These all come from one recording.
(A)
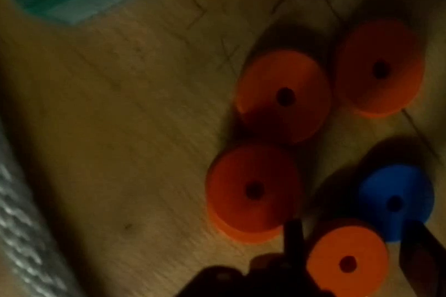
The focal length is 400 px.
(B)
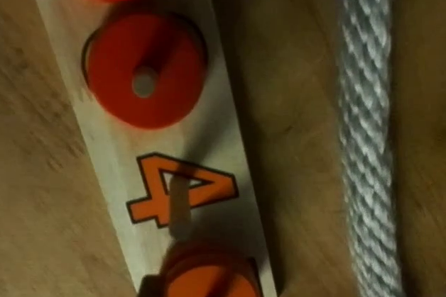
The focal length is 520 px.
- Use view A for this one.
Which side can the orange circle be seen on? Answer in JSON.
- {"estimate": "right"}
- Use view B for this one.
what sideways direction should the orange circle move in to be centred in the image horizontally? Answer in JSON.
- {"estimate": "right"}
